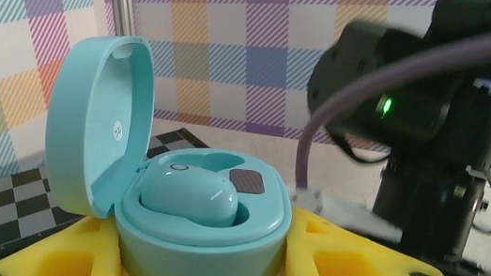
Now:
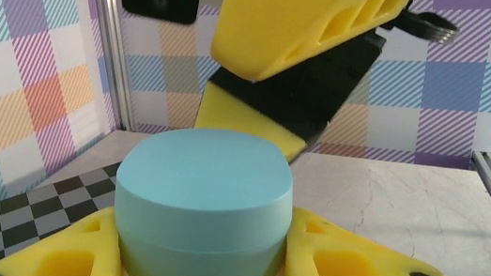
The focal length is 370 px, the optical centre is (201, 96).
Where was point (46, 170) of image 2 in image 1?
hidden
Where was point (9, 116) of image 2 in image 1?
[24, 94]
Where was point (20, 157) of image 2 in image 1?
[32, 134]
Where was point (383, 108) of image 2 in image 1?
hidden
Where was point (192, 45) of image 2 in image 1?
[204, 32]
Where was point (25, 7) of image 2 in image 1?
out of view
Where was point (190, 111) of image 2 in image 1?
[198, 97]
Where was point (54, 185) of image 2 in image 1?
hidden
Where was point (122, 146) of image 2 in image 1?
hidden
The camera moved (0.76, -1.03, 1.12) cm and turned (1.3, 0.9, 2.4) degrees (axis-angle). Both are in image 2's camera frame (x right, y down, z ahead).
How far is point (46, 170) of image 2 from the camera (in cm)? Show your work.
Same point in image 1: hidden, so can't triangulate
Depth by eye ≈ 72.0 cm
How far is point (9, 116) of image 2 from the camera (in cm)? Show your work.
Same point in image 1: (24, 94)
Lens distortion: small
Without the rotation = (24, 94) rotated by (-1.3, -0.9, -2.4) degrees = (17, 110)
Disparity in x = 17 − 9 = 8 px, too small to triangulate
Depth by eye ≈ 63.8 cm
